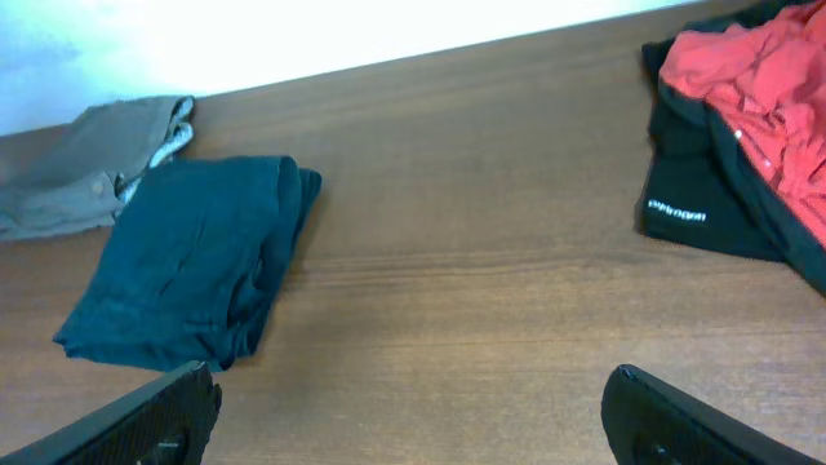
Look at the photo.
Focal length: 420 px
From the tips of the fingers, how far forward along the approach axis is the navy garment at column 173, row 308?
a. 203 mm
b. 301 mm
b. 301 mm
Left or right: where is the navy garment at column 173, row 308 relative to the jaws?
a. left
b. right
a. left
